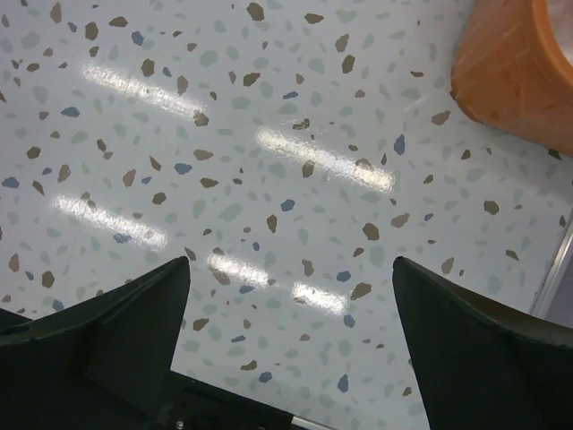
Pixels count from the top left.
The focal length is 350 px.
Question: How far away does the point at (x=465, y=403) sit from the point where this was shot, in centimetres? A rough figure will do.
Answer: 9 cm.

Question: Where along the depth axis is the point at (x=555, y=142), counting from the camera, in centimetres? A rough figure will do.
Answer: 33 cm.

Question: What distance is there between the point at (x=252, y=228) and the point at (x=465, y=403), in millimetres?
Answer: 316 mm.

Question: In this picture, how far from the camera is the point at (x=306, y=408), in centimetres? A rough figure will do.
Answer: 40 cm.

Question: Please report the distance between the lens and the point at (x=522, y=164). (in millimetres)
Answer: 385 mm.

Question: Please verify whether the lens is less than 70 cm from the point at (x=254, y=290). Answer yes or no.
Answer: Yes.

